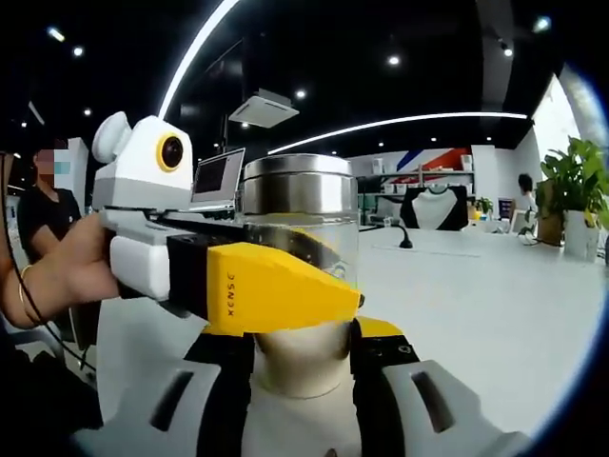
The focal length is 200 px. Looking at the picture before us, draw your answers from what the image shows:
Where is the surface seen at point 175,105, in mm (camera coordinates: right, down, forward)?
(-2336, -2279, 2675)

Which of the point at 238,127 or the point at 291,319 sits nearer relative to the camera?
the point at 291,319

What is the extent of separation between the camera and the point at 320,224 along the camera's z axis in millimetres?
79

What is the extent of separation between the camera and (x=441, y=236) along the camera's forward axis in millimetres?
654

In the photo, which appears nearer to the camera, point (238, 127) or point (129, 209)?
point (129, 209)

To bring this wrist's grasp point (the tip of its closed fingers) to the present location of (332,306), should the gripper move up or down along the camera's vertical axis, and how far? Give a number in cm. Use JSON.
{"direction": "up", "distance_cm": 3.1}

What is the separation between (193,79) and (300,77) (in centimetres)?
168.8

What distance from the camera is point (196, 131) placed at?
0.802m

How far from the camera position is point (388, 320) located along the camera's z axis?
6.41 inches

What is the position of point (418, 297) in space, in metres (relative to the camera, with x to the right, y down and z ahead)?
(0.138, 0.082, 0.199)

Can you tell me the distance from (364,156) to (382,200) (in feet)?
4.667

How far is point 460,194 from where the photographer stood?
2.768ft

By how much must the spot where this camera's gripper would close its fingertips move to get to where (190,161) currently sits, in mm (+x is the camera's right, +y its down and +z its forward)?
(-97, -107, 6)

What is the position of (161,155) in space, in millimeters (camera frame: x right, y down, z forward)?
(-89, -46, 99)

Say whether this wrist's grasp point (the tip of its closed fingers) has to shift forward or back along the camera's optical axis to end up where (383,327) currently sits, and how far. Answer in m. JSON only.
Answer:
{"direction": "back", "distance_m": 0.039}

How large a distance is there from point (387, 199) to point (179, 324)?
5284mm

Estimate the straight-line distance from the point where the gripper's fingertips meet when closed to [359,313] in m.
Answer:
0.077

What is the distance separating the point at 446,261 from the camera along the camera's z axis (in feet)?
1.084

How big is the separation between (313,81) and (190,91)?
256.5 cm

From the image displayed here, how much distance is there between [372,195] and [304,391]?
13.520ft

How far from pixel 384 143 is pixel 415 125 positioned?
1.146 m

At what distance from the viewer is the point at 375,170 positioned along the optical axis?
4984mm

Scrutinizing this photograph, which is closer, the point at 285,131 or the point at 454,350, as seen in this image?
the point at 454,350

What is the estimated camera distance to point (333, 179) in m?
0.081

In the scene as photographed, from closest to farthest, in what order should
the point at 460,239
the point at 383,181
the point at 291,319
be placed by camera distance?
the point at 291,319 → the point at 460,239 → the point at 383,181

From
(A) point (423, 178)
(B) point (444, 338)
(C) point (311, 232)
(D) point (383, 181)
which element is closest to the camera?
(C) point (311, 232)

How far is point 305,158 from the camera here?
78 millimetres
